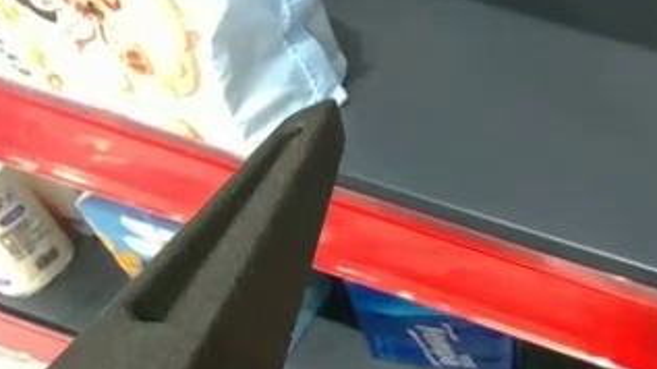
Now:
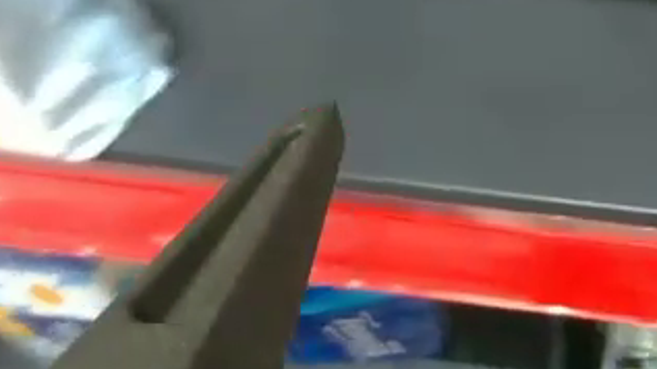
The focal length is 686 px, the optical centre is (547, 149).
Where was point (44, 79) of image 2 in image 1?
[252, 93]
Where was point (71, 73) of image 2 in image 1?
[271, 89]
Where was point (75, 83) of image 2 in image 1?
[271, 98]
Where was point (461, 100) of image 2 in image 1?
[598, 159]
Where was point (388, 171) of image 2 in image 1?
[523, 217]
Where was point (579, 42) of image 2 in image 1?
out of view
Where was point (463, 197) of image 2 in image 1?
[590, 257]
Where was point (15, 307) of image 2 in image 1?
[146, 256]
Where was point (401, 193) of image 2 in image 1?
[532, 242]
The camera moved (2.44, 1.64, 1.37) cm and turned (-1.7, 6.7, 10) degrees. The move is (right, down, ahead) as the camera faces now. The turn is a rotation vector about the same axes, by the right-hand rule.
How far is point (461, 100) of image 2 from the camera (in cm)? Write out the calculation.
Match in image 1: (598, 159)
Lens distortion: small
Without the rotation = (598, 159) rotated by (1.7, -6.7, -10) degrees = (517, 137)
Disparity in x = 517 - 461 = 56 px
Pixels from centre = 517 - 547 = -30 px
Depth = (focal length · move right - pixels from centre · move ahead) / disparity = (686 · 2.44 - (-30) · 1.37) / 56 = (1673.84 - (-41.1)) / 56 = 1714.94 / 56 = 30.6 cm
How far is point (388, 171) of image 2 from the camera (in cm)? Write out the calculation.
Match in image 1: (523, 217)
Lens distortion: small
Without the rotation = (523, 217) rotated by (1.7, -6.7, -10) degrees = (453, 207)
Disparity in x = 453 - 388 = 65 px
Pixels from centre = 453 - 547 = -94 px
Depth = (focal length · move right - pixels from centre · move ahead) / disparity = (686 · 2.44 - (-94) · 1.37) / 65 = (1673.84 - (-128.78)) / 65 = 1802.62 / 65 = 27.7 cm
